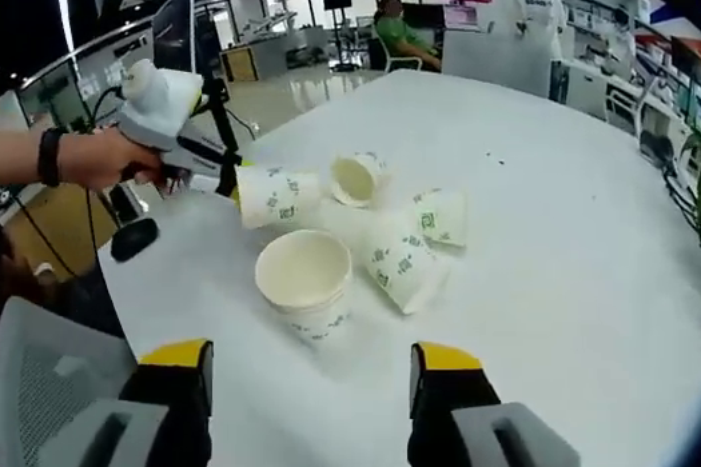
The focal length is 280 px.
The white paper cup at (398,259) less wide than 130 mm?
Yes
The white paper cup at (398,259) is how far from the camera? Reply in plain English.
From the viewpoint of this photo, the white paper cup at (398,259) is 243 mm away.
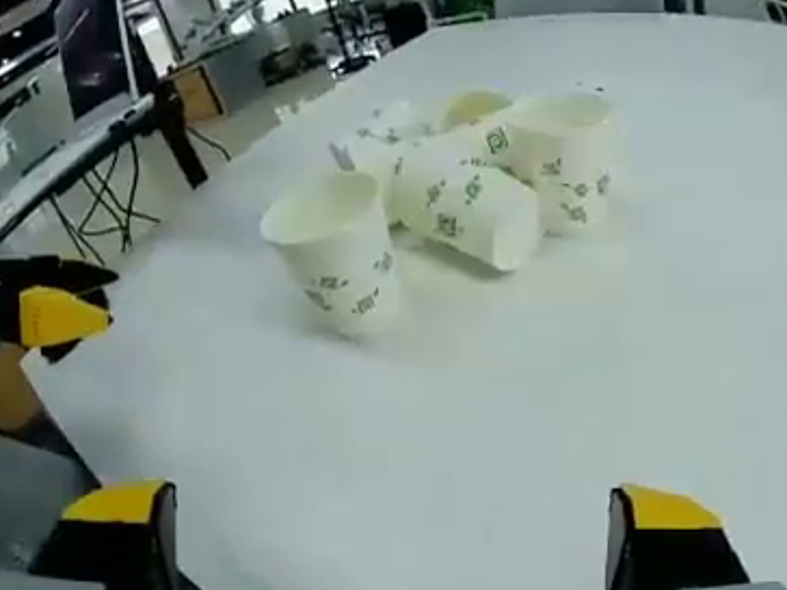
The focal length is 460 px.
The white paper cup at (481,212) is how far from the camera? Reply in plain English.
From the viewpoint of this photo, the white paper cup at (481,212) is 264 mm away.
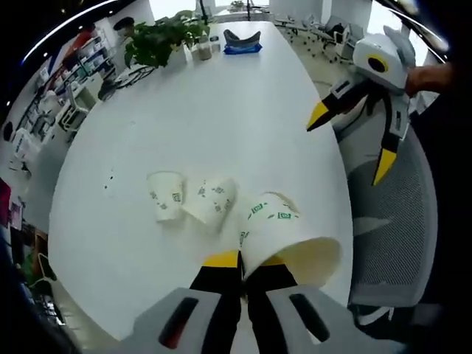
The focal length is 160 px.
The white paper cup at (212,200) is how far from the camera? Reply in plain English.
From the viewpoint of this photo, the white paper cup at (212,200) is 223 mm away.
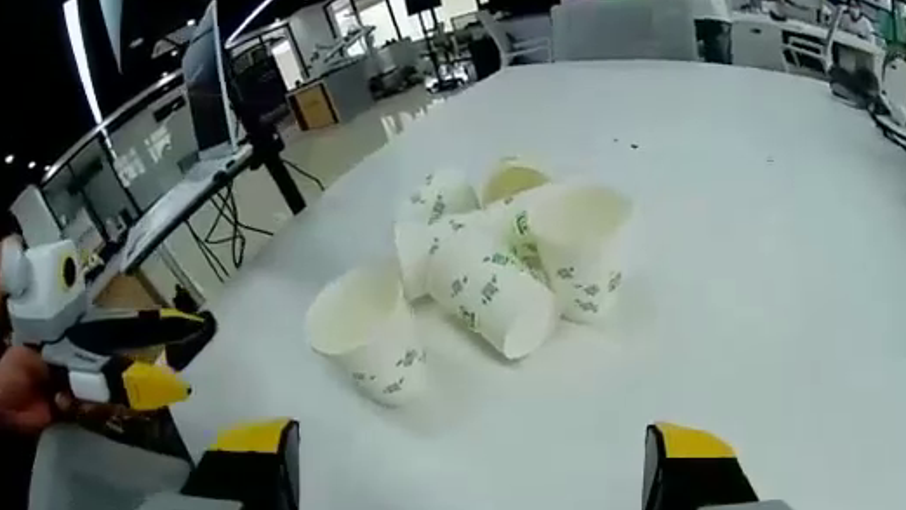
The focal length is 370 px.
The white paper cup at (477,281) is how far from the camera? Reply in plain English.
From the viewpoint of this photo, the white paper cup at (477,281) is 249 mm away.
